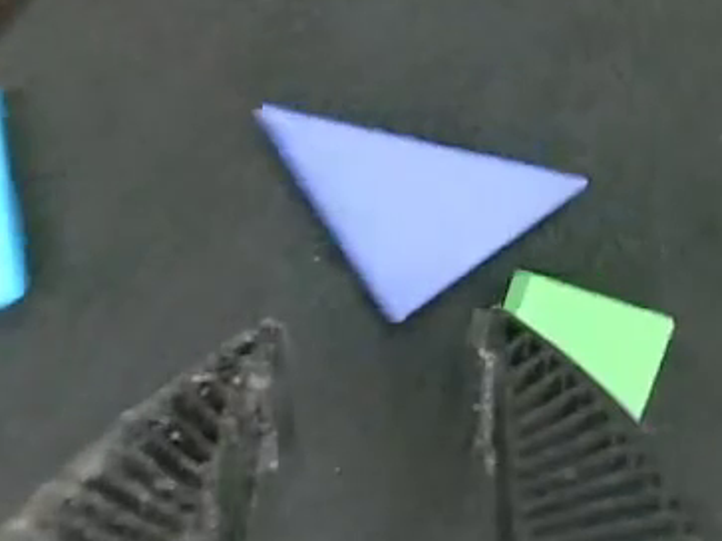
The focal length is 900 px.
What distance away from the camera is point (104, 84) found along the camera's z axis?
6.14 inches

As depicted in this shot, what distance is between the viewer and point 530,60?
0.18 metres

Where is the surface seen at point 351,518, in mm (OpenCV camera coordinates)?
(-2, 50, 186)

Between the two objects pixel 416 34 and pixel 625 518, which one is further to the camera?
pixel 416 34

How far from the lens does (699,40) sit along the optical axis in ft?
0.62

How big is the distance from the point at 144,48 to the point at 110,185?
0.98 inches

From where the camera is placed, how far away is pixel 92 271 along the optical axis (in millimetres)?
161

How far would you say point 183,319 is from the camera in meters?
0.17

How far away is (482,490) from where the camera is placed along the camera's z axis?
0.19m

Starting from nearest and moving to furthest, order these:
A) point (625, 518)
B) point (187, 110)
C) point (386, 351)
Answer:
point (625, 518)
point (187, 110)
point (386, 351)

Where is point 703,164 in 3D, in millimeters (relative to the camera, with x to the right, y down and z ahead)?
(75, -23, 196)

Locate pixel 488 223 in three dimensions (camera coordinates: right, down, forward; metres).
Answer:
(0.025, -0.009, 0.174)

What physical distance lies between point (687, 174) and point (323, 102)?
8.3cm

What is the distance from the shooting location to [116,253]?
0.16 m

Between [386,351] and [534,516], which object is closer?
[534,516]

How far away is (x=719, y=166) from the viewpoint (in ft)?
0.65

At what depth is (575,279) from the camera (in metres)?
0.19

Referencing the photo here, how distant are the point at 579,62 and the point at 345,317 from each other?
0.231 ft

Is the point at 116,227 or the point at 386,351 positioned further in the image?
the point at 386,351

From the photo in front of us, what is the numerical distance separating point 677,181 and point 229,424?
0.13 meters

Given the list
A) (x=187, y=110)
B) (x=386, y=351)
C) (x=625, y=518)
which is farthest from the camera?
(x=386, y=351)

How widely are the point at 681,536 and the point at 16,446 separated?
0.12 m
